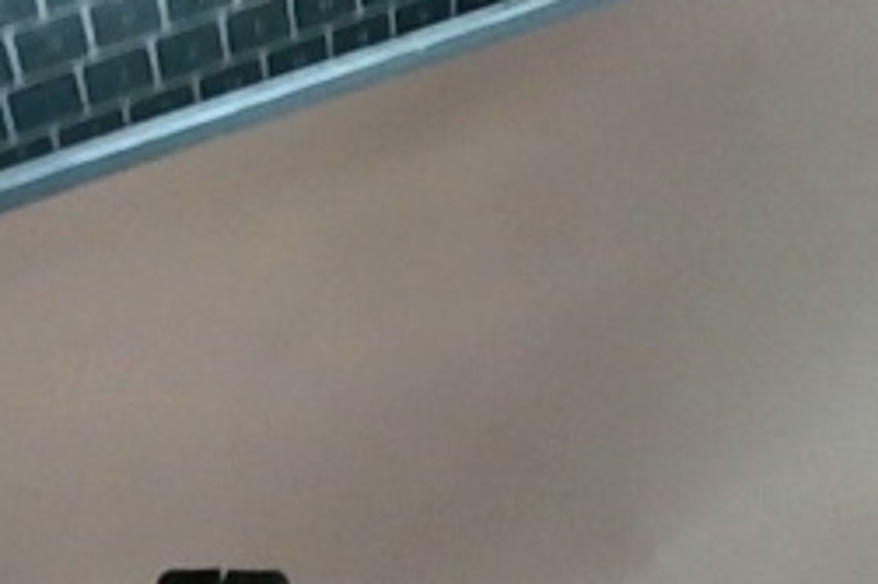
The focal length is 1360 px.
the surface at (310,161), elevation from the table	0.0 cm.
